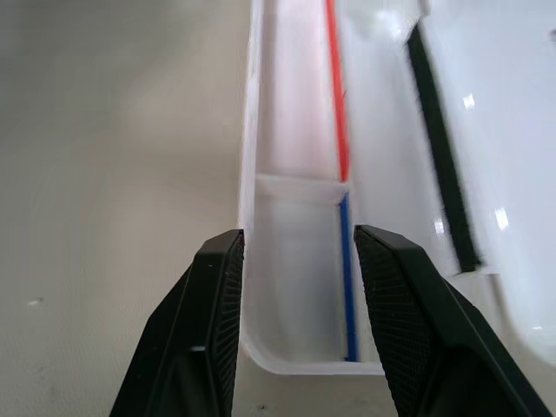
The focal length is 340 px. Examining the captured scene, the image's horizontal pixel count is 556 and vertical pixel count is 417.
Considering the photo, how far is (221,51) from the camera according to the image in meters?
0.171

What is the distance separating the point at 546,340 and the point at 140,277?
0.136 meters

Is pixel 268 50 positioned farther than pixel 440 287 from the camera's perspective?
Yes

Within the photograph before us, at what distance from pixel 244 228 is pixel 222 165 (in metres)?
0.031

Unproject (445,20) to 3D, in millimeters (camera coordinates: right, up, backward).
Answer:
(85, 93, -168)

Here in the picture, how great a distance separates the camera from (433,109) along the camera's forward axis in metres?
0.157

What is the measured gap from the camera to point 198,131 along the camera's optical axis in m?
0.149

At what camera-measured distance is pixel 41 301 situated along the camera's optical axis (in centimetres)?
11.4

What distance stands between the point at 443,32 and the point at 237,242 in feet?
0.506

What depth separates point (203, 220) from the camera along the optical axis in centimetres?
13.3

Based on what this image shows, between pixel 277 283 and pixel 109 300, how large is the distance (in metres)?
0.058

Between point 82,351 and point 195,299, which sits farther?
point 82,351

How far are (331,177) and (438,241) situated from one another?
0.161 feet

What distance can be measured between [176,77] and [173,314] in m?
0.128

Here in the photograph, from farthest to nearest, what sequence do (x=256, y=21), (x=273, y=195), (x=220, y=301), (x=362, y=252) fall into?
1. (x=256, y=21)
2. (x=273, y=195)
3. (x=362, y=252)
4. (x=220, y=301)

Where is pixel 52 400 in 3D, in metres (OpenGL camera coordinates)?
(-0.068, -0.059, -0.104)

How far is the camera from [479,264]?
4.81 inches

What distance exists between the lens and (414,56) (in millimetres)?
175

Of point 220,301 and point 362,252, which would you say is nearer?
point 220,301

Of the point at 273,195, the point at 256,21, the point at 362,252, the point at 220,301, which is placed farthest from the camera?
the point at 256,21

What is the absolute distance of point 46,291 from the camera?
11.5cm

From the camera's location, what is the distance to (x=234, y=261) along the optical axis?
0.267 feet

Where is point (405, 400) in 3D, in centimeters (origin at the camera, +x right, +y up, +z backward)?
(2.7, -3.9, -6.8)
